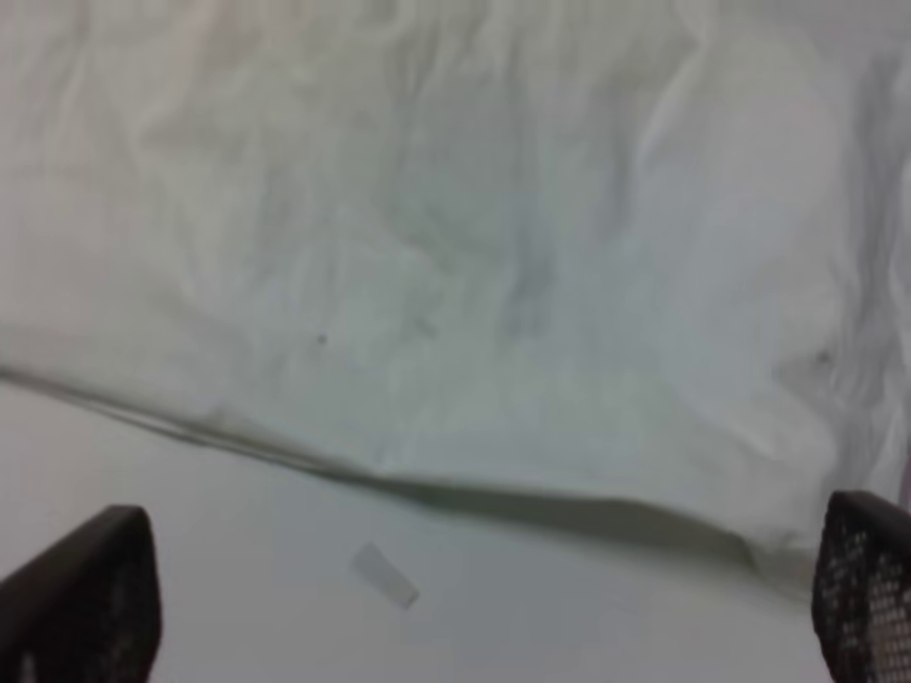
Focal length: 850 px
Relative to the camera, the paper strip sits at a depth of 35.9cm.
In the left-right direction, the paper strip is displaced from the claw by 3.2cm to the left.
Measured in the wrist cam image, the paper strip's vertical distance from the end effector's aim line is 15.1cm down.
